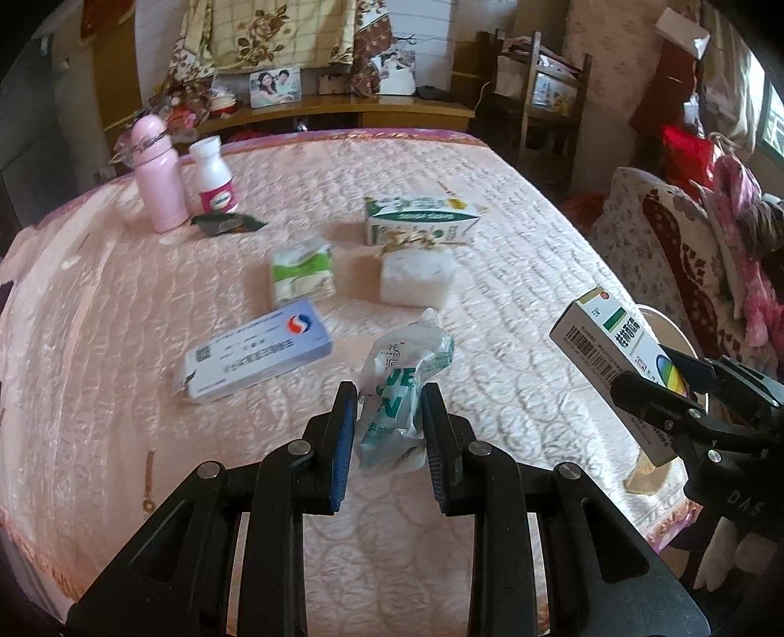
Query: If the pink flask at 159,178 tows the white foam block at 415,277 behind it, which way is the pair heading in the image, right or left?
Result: left
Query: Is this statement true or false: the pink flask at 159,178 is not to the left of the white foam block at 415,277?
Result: false
